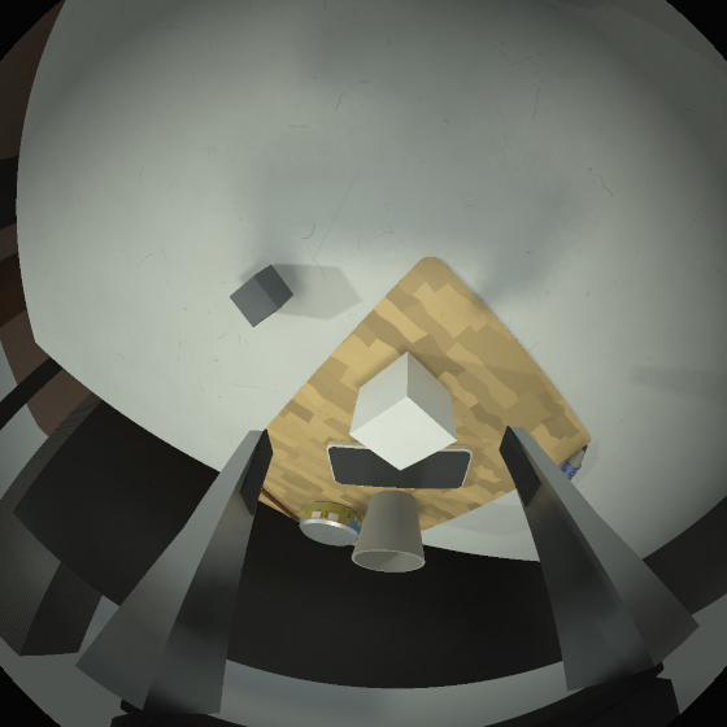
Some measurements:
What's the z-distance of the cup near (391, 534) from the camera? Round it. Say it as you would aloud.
Twenty-seven centimetres
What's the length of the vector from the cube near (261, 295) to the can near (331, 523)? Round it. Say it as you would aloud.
Twenty-nine centimetres
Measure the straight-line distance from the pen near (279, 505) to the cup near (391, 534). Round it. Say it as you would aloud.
Nineteen centimetres
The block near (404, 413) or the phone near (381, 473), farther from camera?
The phone
